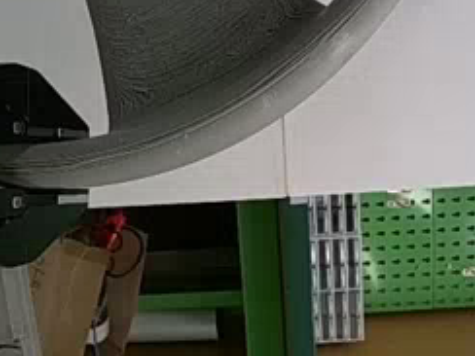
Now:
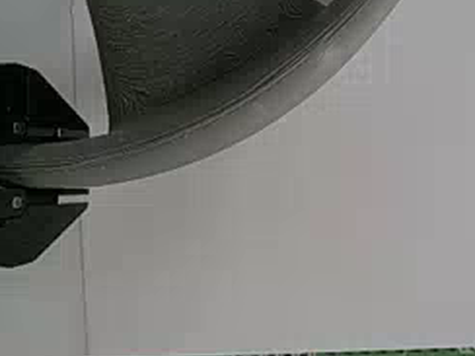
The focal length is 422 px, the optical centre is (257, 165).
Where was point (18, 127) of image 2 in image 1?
on the gripper
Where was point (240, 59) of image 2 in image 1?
moved
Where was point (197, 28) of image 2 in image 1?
moved
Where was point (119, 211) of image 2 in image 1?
hidden
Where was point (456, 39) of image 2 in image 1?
out of view
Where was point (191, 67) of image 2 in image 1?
moved
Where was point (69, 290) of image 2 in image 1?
[271, 141]
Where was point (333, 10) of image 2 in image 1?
on the gripper
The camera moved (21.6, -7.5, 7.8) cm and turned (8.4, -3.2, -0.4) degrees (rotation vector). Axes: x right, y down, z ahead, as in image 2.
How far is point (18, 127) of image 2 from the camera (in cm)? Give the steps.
Match in image 1: it moves with the camera, so can't triangulate
Estimated depth ≈ 12.6 cm
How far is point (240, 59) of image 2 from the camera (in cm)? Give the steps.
Match in image 1: it moved, so can't triangulate
Estimated depth ≈ 14.1 cm
